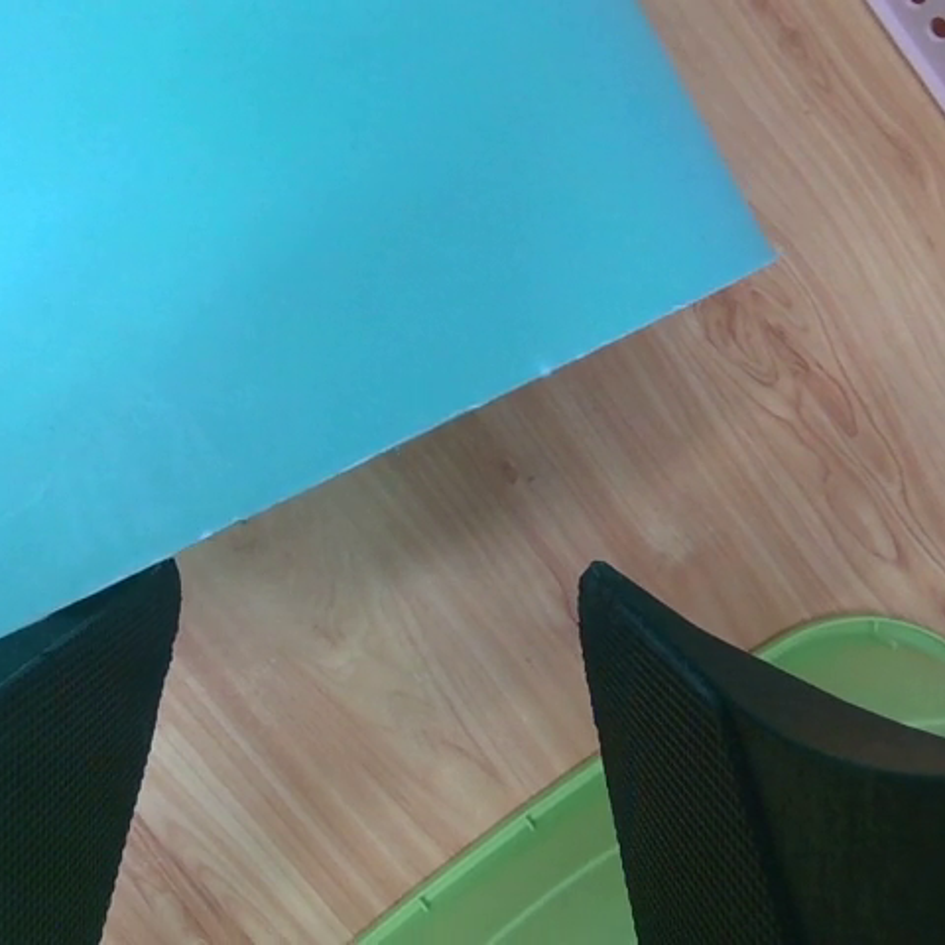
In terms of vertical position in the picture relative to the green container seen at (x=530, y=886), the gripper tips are further up.
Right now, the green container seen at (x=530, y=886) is 202 millimetres from the gripper tips.
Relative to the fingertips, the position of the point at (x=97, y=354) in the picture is higher.
